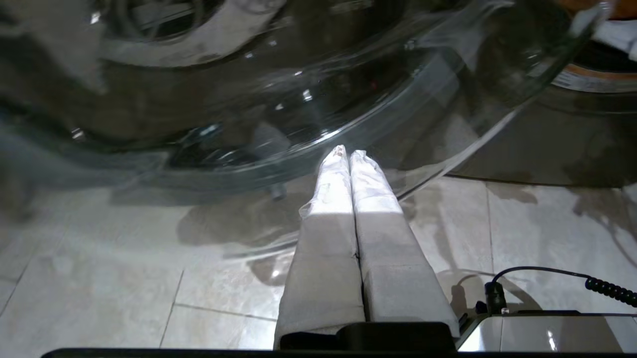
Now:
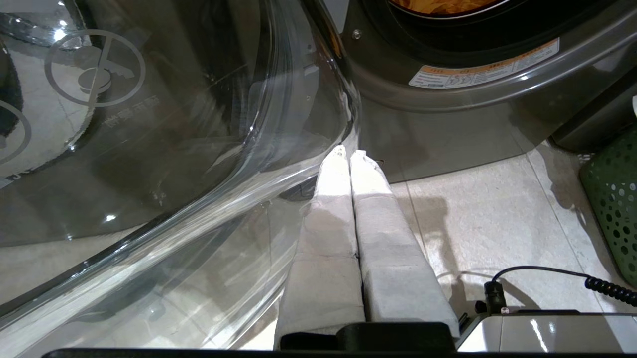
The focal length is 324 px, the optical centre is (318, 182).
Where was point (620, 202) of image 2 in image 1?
out of view
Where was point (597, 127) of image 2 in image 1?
out of view
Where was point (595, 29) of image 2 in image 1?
out of view
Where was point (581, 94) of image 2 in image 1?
out of view
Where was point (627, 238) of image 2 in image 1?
out of view
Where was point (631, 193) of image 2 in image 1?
out of view
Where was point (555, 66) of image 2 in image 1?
out of view
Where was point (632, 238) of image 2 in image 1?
out of view
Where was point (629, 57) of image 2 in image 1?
out of view
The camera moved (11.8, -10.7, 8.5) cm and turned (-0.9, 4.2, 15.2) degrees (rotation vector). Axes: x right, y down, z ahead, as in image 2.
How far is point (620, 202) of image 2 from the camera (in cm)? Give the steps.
In image 1: out of view, so can't triangulate
Depth ≈ 70.2 cm
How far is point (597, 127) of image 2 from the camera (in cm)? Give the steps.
In image 1: out of view, so can't triangulate
Depth ≈ 75.5 cm
